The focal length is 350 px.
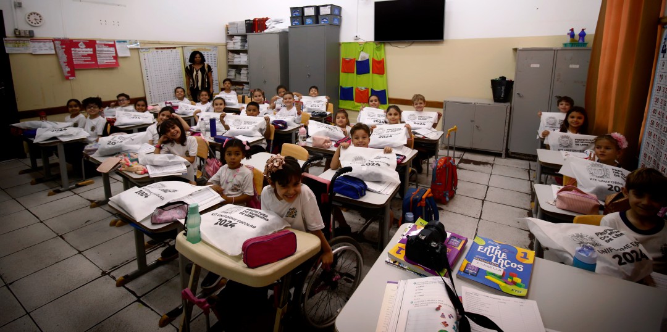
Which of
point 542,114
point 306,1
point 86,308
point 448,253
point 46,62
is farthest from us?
point 306,1

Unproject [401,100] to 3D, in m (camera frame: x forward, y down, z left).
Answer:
(6.88, -1.27, -1.33)

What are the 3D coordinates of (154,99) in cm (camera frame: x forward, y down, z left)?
(678, -129, 345)

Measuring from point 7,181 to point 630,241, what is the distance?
5.96 meters

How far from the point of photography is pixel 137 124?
4.62 metres

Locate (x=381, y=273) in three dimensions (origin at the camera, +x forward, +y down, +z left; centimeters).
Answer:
(132, 40, -18)

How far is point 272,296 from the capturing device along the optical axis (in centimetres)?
192

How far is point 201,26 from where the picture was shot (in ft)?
24.8

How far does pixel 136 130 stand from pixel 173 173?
237cm

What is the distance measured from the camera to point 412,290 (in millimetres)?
1174

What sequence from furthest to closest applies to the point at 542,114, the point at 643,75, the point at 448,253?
the point at 542,114 → the point at 643,75 → the point at 448,253

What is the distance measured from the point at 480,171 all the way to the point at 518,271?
12.5ft

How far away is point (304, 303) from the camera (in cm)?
175

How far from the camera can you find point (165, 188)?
2.14m

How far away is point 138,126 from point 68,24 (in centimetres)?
248

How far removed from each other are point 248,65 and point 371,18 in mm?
2979

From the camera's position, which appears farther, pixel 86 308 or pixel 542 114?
pixel 542 114

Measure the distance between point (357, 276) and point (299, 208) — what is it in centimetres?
66

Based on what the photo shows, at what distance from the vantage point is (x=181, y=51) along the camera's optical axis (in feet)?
23.5

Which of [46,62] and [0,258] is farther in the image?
[46,62]

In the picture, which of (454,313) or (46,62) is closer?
(454,313)

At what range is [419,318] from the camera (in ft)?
3.41

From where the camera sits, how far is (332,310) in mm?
2074
